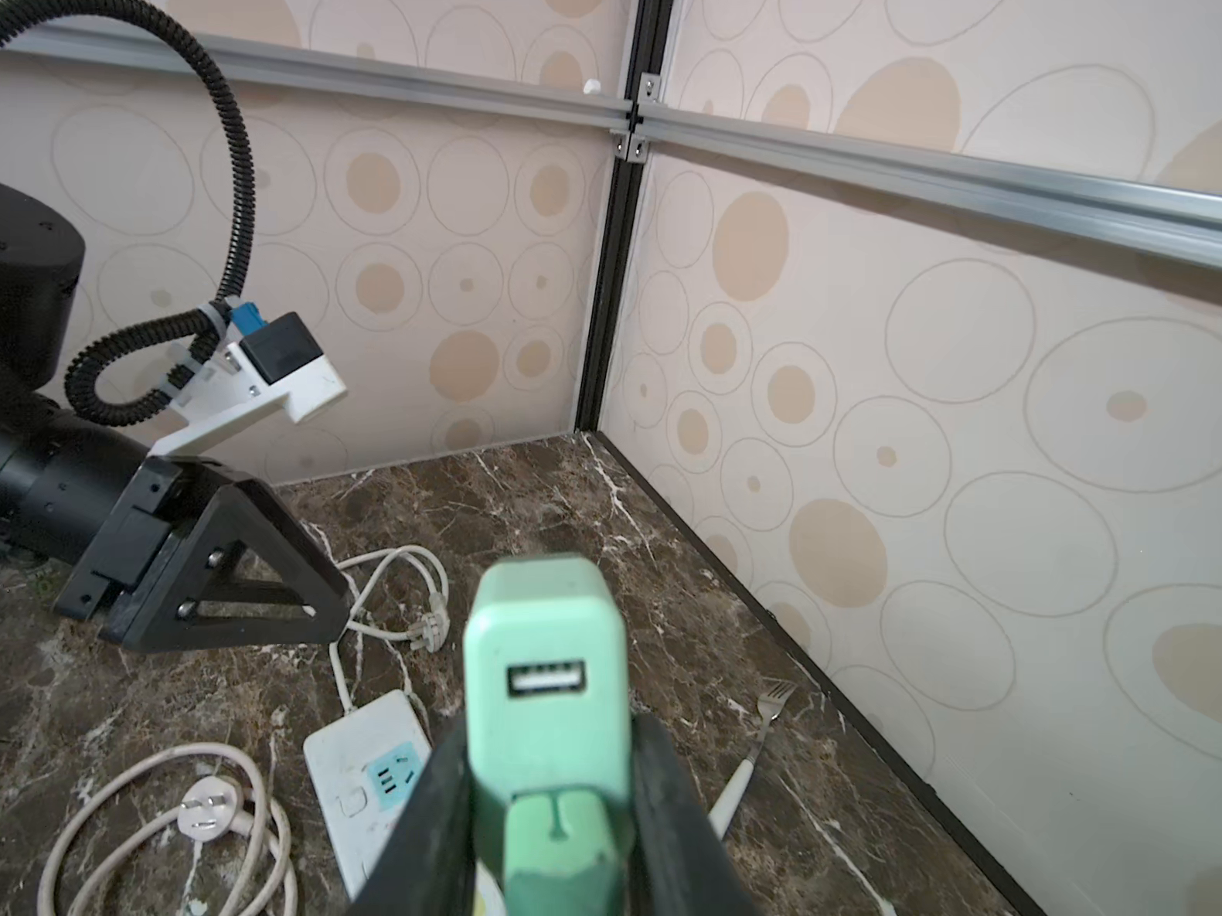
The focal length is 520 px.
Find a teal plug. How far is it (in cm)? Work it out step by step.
Pixel: (546, 631)
Edges: (467, 739), (630, 732)
Apparent size = sqrt((630 - 467)**2 + (739 - 732)**2) = 163 px
True size ~ 2.5 cm
Depth = focal length * true size / apparent size = 520 * 2.5 / 163 = 8.0 cm
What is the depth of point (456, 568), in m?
0.577
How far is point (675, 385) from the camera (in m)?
0.701
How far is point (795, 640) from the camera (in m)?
0.583
